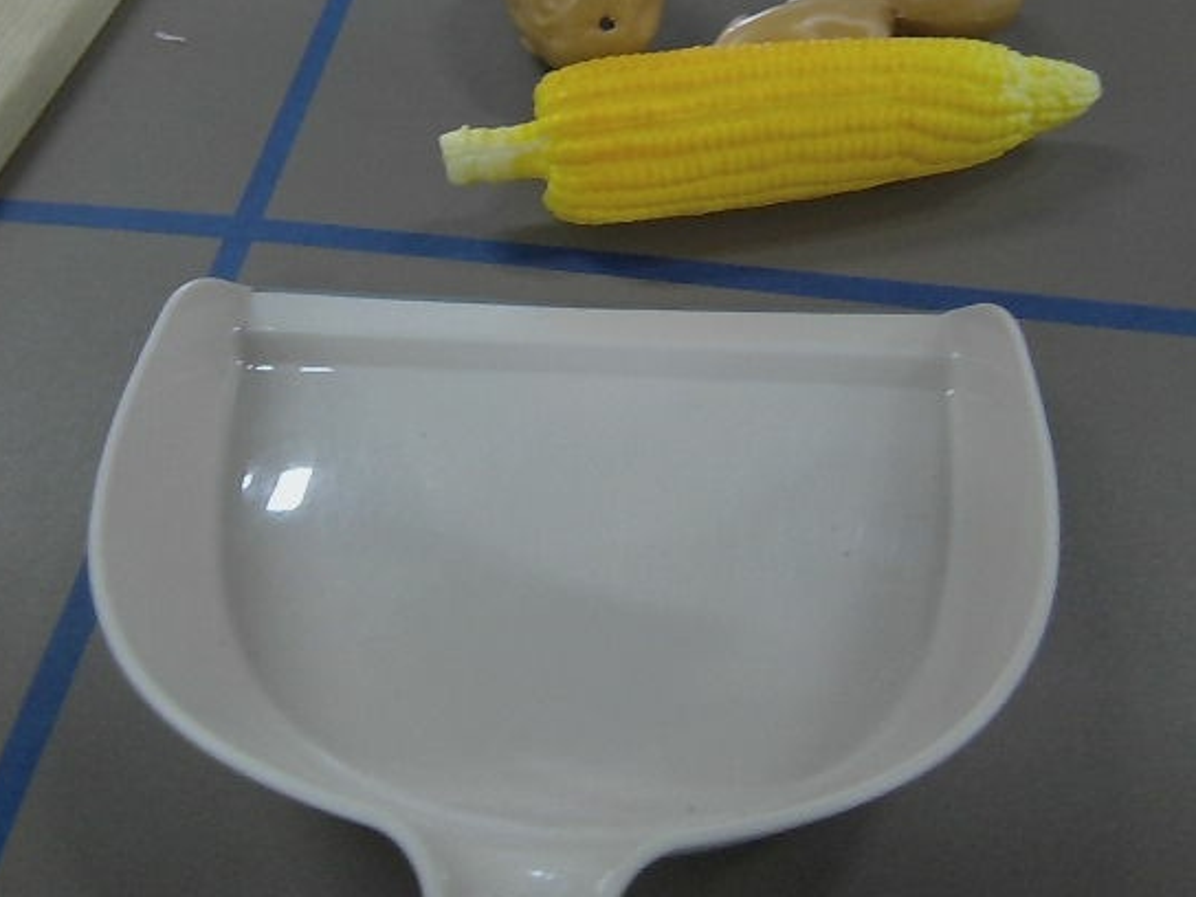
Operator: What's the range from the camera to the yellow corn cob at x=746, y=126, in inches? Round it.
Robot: 12
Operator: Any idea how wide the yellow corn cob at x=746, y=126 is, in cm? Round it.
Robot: 5
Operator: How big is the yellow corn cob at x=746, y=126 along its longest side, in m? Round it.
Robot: 0.21
